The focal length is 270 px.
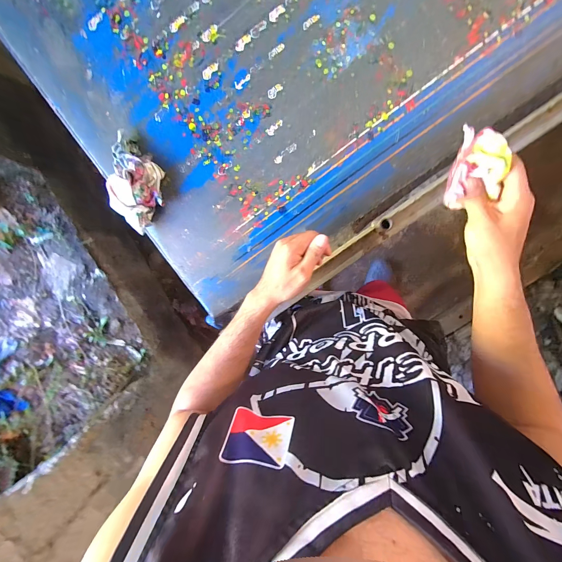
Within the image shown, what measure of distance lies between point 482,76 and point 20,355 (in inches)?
65.59

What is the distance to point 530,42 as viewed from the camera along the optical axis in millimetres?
450

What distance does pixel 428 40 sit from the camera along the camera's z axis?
18.09 inches

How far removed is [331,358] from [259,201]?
1.057 ft

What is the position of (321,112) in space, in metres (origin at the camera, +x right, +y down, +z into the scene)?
(0.074, -0.309, 0.488)

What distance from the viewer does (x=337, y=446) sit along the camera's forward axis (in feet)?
0.709

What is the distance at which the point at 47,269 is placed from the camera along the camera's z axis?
113.8 cm

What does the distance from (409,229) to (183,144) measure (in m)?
1.209

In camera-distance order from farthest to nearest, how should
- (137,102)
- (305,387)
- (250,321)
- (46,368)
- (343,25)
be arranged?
(46,368)
(137,102)
(343,25)
(250,321)
(305,387)

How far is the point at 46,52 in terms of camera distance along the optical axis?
0.537m

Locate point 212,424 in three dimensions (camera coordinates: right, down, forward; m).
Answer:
(-0.062, 0.130, 0.241)

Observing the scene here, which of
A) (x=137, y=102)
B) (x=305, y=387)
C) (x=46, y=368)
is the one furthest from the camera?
(x=46, y=368)

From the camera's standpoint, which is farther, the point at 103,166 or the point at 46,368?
the point at 46,368

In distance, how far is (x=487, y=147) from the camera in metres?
0.311

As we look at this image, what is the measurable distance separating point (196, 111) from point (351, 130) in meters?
0.298

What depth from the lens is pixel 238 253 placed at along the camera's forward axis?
1.730ft

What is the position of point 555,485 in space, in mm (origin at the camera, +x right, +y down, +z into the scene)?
(203, 151, 196)

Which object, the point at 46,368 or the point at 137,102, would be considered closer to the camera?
the point at 137,102

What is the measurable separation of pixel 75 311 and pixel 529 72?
5.030 feet

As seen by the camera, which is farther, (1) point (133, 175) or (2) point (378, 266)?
(2) point (378, 266)

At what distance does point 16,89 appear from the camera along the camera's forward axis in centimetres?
104.2

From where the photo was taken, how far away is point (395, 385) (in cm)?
29.7

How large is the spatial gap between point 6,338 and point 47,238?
43.4cm
